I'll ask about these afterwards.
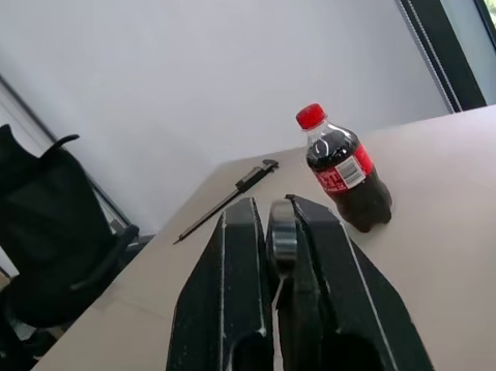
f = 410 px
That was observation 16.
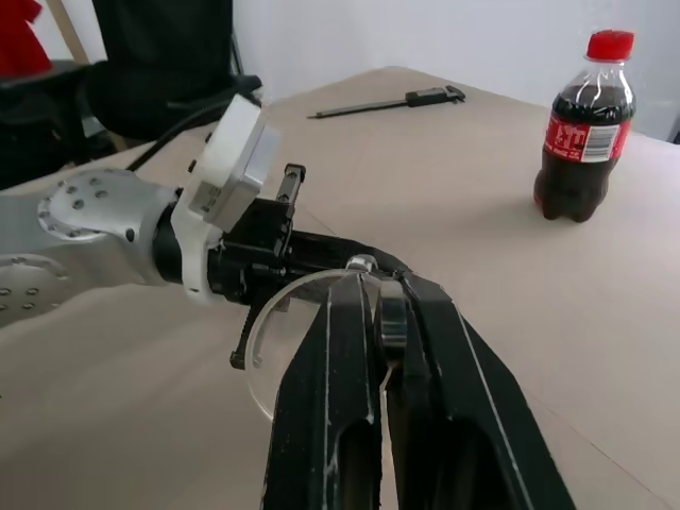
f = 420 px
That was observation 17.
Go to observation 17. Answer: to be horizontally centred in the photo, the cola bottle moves left.
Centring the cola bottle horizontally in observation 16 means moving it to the left.
